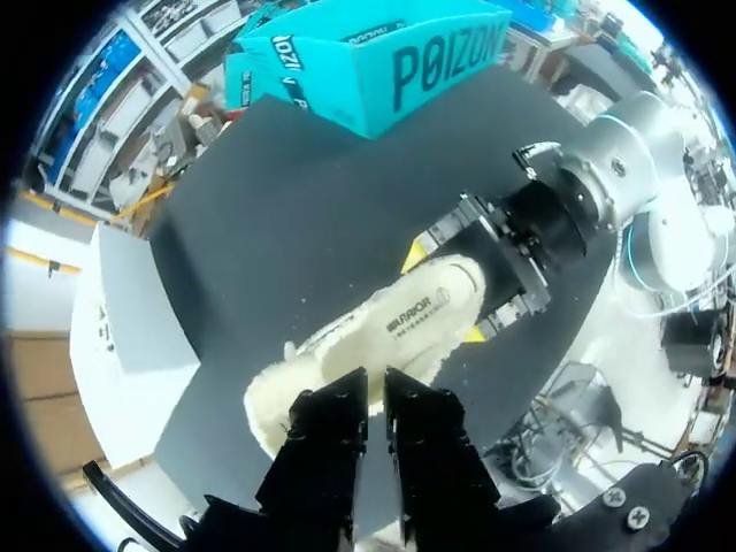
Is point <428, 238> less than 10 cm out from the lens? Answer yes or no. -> no
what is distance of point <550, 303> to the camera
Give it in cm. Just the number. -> 24.8
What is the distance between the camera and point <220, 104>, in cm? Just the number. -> 107.4
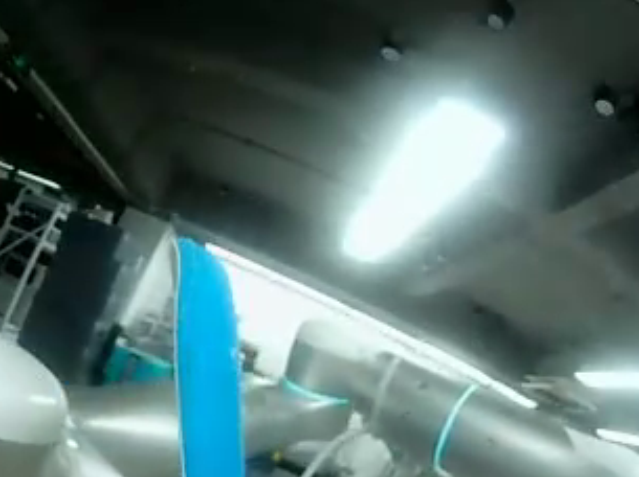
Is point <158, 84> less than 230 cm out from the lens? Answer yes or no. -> no
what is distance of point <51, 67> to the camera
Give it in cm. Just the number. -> 337.8
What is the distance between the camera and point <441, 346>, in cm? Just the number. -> 578.3
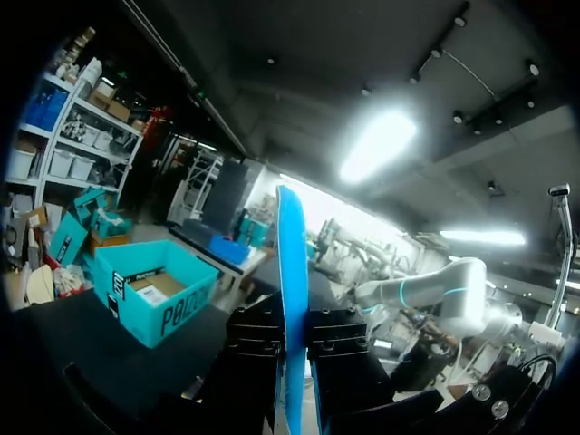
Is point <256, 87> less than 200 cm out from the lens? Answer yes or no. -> no
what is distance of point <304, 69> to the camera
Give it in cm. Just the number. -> 208.7
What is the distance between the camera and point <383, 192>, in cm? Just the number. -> 446.8
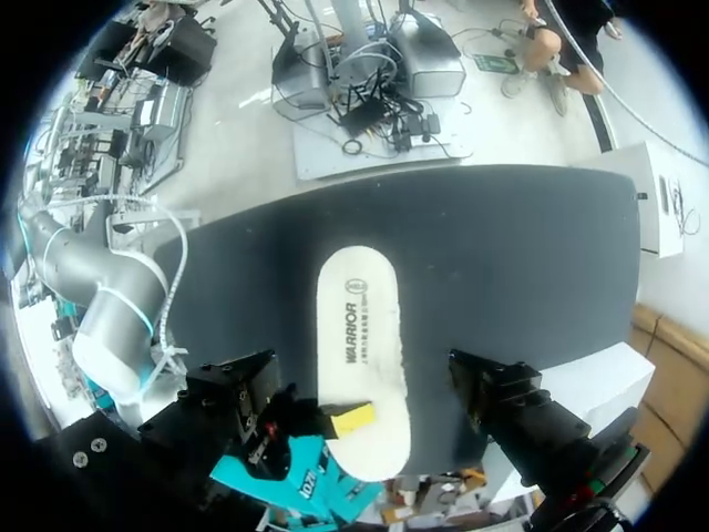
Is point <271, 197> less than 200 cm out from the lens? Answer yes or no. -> yes
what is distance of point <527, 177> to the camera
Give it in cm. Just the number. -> 27.1
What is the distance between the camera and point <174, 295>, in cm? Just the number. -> 43.9
